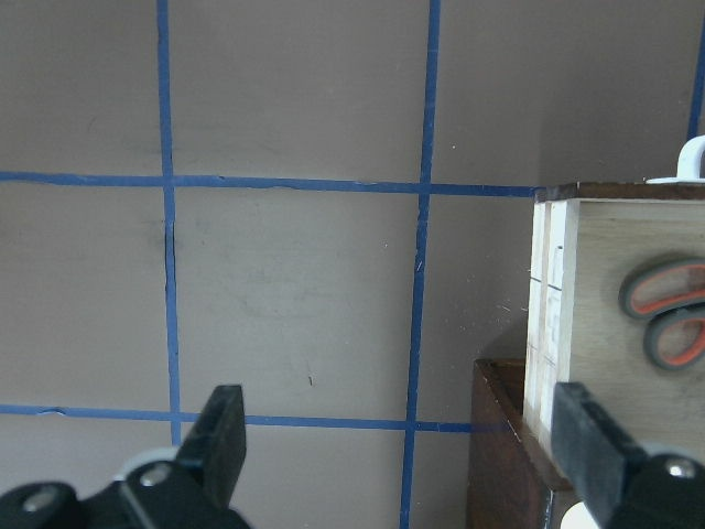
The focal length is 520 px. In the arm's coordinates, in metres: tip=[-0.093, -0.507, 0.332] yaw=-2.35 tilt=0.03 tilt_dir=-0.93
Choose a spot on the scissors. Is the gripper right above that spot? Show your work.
Scissors: pixel (664, 294)
Going straight down, the gripper lands at: (380, 243)
Error right in the picture ≈ 0.203 m
Error up in the picture ≈ -0.023 m
Picture right, in the arm's axes = (cos(yaw), sin(yaw)) = (cos(-2.35), sin(-2.35)) = (-0.703, -0.711)
Picture up, in the arm's axes = (-sin(yaw), cos(yaw)) = (0.711, -0.703)
Move = error right × picture right + error up × picture up = 0.203 × (-0.703, -0.711) + (-0.023) × (0.711, -0.703) = (-0.159, -0.128) m
New position = tip + move = (-0.093, -0.507) + (-0.159, -0.128) = (-0.252, -0.635) m
Distance to move = √((-0.159)² + (-0.128)²) = 0.204 m
Lined up (within 0.02 m)? 0.204 ≥ 0.02, so no
